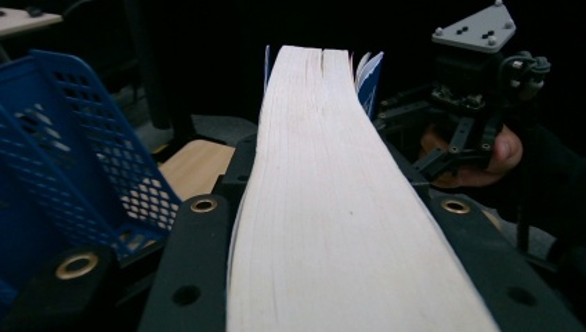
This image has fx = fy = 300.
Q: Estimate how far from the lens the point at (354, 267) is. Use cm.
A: 6.0cm
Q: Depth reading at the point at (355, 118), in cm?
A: 10.5cm
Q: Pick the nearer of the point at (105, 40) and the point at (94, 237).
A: the point at (94, 237)
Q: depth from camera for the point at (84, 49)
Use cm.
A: 168.7cm
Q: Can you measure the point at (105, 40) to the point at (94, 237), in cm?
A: 186.4cm
